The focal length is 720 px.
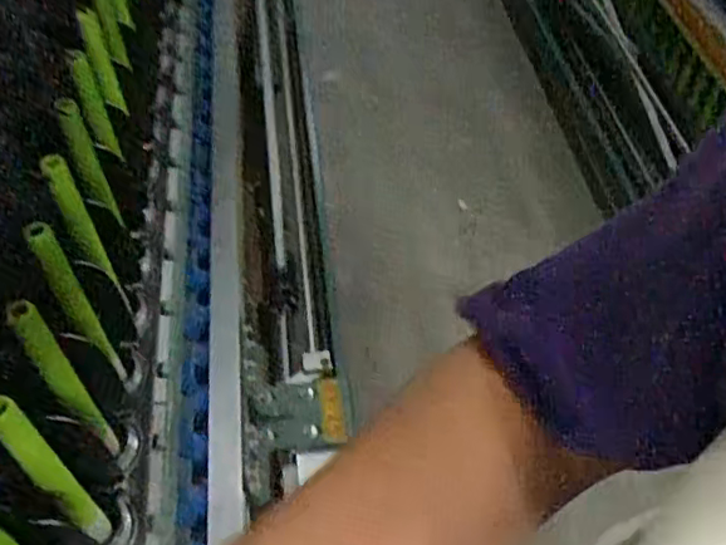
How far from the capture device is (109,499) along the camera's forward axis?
58.0 centimetres

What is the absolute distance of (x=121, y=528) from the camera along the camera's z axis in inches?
23.08

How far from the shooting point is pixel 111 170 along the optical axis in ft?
2.37

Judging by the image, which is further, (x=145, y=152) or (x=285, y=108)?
(x=285, y=108)

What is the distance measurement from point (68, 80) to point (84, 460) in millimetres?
332

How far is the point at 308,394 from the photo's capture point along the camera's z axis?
1137 millimetres

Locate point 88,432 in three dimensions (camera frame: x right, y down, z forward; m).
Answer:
(-0.215, 0.126, 0.566)

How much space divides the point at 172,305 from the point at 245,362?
37.5cm

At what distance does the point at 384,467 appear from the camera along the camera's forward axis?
0.907 feet

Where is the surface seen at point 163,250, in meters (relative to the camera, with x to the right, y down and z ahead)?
(-0.218, -0.024, 0.792)

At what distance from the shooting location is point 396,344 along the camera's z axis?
153.5 cm

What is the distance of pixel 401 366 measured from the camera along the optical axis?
1.58 m

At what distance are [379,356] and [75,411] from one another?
1.08 metres

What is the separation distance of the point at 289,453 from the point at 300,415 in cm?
7.1

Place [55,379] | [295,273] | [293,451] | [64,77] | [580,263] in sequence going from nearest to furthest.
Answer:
1. [580,263]
2. [55,379]
3. [64,77]
4. [293,451]
5. [295,273]

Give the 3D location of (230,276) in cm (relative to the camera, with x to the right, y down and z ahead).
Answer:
(-23.1, 0.8, 126.1)

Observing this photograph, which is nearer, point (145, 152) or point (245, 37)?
point (145, 152)

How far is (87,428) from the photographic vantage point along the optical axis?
56.4 centimetres

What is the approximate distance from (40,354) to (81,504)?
11.5 centimetres

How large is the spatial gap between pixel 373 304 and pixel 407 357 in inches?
5.26

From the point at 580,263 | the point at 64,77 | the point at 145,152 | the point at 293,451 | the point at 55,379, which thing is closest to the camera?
the point at 580,263

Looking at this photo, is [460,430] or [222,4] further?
[222,4]

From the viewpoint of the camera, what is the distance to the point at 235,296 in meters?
1.23
